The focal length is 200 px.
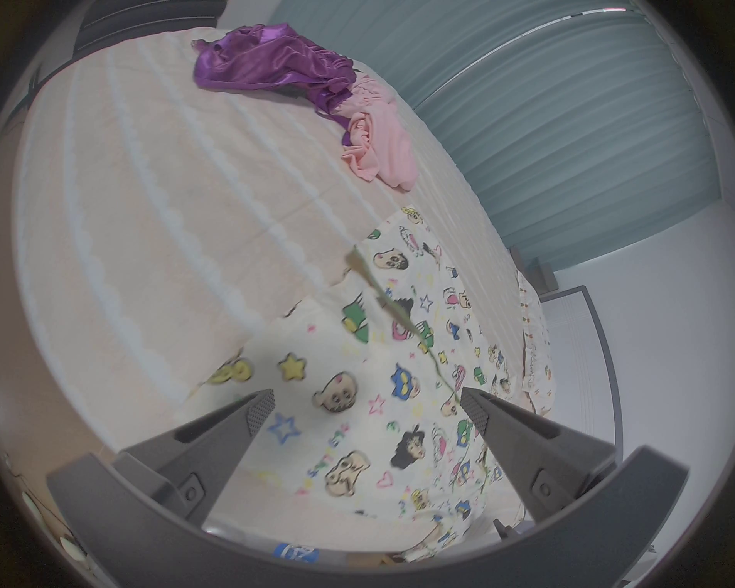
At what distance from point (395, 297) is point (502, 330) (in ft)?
1.709

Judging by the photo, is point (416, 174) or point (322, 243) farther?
point (416, 174)

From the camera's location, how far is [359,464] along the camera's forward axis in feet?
0.512

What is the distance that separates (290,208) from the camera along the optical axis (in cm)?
20.2

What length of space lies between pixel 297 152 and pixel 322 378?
28.1cm

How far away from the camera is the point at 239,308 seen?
14.2 centimetres

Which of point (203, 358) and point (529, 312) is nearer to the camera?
point (203, 358)

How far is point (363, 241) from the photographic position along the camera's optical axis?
247 millimetres

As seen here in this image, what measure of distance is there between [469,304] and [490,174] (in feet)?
4.144

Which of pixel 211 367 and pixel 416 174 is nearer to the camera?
pixel 211 367

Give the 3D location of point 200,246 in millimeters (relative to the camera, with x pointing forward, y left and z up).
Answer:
(131, 136, 39)

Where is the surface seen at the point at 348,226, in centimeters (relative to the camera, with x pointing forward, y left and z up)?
(25.2, 2.4, 8.8)

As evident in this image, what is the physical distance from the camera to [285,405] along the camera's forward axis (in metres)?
0.134

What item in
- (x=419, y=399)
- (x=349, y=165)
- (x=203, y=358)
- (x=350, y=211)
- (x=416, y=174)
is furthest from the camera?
(x=416, y=174)

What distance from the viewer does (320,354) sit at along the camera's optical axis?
16.4cm

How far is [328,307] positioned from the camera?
0.173 m

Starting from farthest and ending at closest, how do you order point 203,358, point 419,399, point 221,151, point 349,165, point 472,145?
1. point 472,145
2. point 349,165
3. point 419,399
4. point 221,151
5. point 203,358

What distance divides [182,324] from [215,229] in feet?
0.278

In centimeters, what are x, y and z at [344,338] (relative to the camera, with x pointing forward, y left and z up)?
(17.7, 2.0, -4.0)

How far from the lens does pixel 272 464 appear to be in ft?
0.381

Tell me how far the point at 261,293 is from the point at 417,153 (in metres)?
0.653

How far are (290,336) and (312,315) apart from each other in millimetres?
26

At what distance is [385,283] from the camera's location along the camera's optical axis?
234mm
